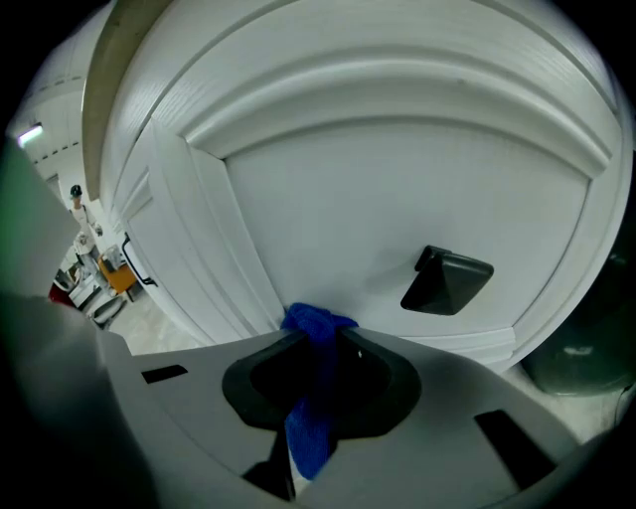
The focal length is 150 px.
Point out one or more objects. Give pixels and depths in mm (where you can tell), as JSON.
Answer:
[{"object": "cloth", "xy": [308, 426]}, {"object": "sink cabinet", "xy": [397, 198], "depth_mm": 47}]

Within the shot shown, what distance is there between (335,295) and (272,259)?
0.039m

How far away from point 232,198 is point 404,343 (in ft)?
0.368

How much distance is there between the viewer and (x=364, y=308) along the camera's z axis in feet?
0.270

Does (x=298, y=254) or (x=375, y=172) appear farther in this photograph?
(x=298, y=254)

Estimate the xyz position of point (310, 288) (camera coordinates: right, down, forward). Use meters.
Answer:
(-0.006, 0.020, 0.082)

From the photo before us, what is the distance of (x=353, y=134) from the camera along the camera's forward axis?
39 mm

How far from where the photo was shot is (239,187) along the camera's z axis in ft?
0.194

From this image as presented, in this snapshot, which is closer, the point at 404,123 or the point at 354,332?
the point at 404,123

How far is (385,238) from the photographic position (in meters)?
0.057

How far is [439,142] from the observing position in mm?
33

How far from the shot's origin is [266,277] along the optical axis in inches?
3.31

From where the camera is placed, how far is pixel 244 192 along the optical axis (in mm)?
60

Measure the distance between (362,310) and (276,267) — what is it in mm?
55

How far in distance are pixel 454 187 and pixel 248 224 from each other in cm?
8.7

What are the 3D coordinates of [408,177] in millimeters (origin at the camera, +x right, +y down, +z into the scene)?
(29, -25, 42)

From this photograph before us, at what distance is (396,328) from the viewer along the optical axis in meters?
0.087

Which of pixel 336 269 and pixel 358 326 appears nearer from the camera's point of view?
pixel 336 269
